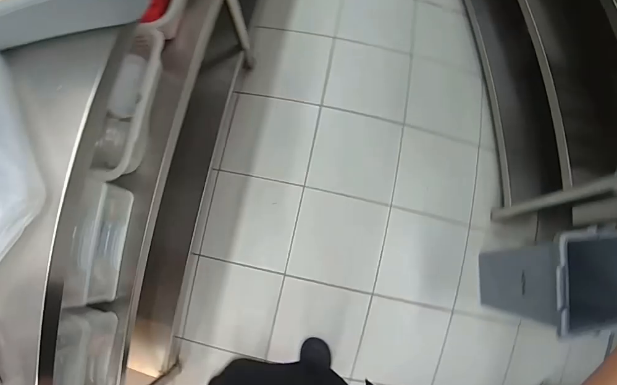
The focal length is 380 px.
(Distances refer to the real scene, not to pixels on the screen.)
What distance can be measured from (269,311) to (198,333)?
265 mm

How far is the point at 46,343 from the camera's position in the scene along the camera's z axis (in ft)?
1.282

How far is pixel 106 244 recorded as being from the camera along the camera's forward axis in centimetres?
70.4

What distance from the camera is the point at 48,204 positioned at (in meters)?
0.406

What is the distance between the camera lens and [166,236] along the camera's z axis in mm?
1104

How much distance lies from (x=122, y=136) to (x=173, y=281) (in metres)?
0.553

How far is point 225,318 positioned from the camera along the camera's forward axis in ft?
3.985

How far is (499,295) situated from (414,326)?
34.6cm

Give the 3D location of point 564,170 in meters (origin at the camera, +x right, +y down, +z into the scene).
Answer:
(0.662, -0.082, 0.817)

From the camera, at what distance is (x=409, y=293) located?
4.032ft

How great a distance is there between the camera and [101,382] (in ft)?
2.230

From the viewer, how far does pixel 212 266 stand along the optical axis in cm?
124.6

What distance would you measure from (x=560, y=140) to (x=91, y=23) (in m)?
1.029

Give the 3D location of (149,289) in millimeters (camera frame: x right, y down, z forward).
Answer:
(-490, 295, 1073)

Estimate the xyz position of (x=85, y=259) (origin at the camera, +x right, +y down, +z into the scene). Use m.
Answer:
(-0.402, 0.113, 0.593)

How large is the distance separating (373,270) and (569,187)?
2.273 ft

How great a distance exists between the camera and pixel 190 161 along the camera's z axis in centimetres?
114.5

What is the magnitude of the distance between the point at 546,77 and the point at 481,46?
18.09 inches
